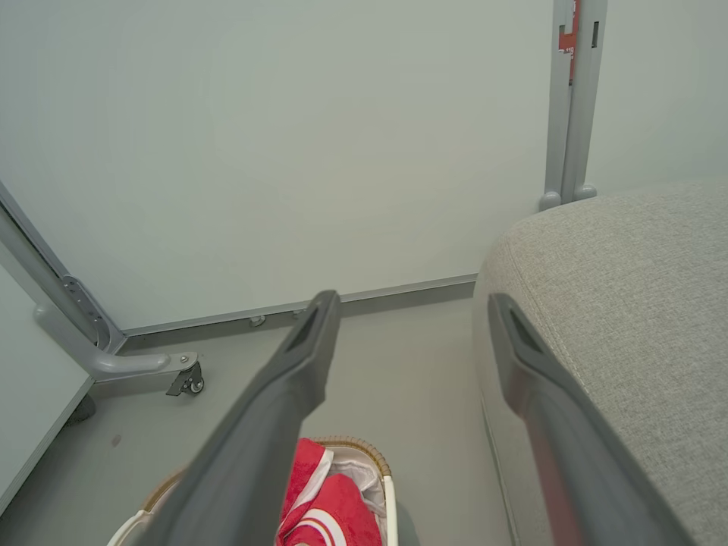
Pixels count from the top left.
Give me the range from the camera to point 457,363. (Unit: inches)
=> 26.8
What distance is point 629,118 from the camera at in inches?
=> 22.7
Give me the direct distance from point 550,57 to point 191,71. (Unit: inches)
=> 21.6
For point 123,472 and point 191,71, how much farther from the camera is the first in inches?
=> 3.8
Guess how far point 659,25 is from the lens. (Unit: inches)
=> 19.7
